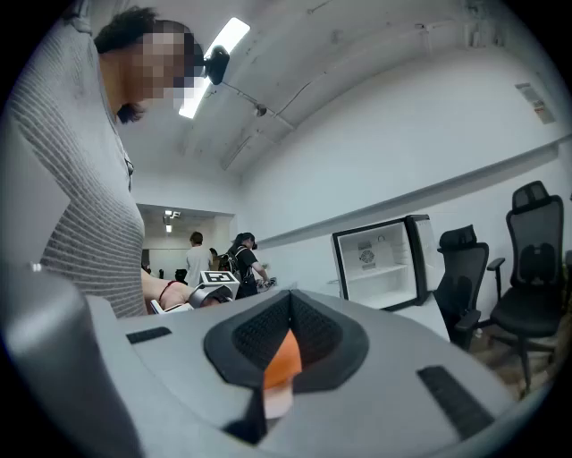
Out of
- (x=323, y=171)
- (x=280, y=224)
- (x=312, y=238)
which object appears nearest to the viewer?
(x=323, y=171)

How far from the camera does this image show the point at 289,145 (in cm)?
196.3

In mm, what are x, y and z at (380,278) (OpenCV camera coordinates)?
(591, 336, 739)

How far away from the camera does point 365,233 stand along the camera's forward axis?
0.652 meters

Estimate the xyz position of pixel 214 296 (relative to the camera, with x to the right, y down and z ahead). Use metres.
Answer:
(-0.110, 0.106, 0.176)

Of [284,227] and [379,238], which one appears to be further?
[284,227]

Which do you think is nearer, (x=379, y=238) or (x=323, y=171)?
(x=379, y=238)

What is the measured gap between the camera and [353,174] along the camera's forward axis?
128.9cm

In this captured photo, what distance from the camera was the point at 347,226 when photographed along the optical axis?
146.7cm

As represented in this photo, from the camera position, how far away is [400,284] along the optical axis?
64.8 centimetres

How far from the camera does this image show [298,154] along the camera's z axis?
182.1cm

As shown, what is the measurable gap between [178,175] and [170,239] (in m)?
2.689

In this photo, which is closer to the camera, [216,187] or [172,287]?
[172,287]

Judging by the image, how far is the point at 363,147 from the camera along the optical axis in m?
1.197

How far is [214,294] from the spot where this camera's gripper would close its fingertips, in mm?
131

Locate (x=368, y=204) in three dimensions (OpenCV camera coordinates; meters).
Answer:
(0.777, -0.212, 1.187)

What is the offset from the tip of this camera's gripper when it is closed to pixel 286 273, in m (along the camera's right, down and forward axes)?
(-0.023, 0.698, 1.985)

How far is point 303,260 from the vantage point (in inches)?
74.18

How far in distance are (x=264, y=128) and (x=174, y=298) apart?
7.789ft

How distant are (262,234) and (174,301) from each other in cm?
219.5

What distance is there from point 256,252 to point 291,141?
6.904 ft

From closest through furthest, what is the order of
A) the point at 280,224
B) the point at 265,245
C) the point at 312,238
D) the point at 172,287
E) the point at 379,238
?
the point at 172,287 < the point at 379,238 < the point at 312,238 < the point at 280,224 < the point at 265,245

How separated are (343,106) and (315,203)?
4.400 feet

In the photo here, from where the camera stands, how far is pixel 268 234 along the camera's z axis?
2.219 m

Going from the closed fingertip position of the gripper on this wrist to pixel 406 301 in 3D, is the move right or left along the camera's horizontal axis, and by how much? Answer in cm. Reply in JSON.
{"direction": "right", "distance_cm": 61.3}

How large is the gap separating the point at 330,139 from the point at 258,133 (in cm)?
107.3

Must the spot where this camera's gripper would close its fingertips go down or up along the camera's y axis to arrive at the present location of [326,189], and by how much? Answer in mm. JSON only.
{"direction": "up", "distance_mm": 487}
